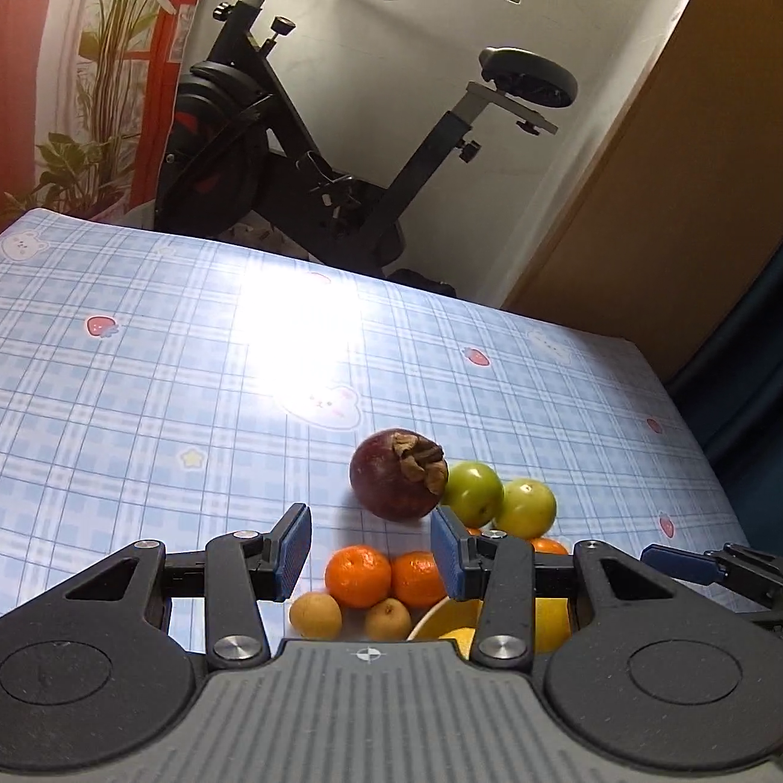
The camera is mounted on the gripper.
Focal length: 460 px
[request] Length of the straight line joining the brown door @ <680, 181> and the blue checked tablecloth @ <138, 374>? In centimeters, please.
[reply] approximately 66.3 cm
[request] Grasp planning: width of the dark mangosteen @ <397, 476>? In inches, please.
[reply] approximately 2.2 in
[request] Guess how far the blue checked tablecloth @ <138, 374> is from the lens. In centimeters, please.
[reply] approximately 25.6 cm
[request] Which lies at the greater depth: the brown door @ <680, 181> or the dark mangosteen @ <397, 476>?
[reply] the brown door
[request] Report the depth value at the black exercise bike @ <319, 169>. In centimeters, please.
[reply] approximately 77.2 cm
